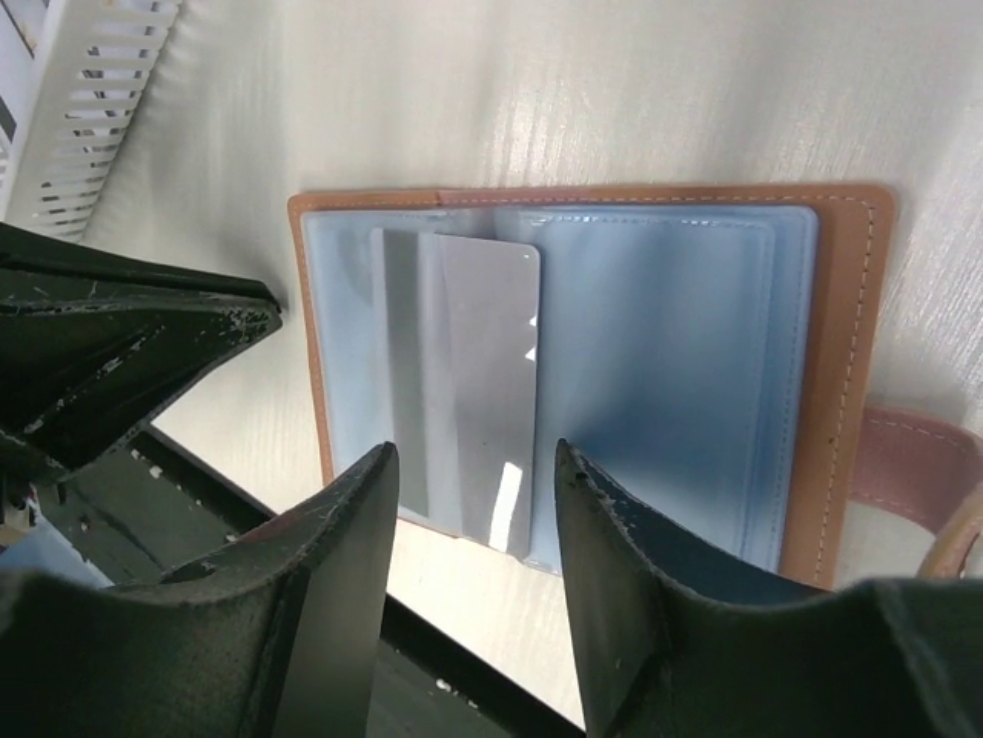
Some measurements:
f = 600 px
The gap between the jaw tips and the long white plastic tray at pixel (85, 93) is about one hundred seventy-four millimetres.
The black rail at pixel (446, 680) sits two hundred twenty-one millimetres from the camera.
Measured against the claw, the black rail at pixel (446, 680) lies left.
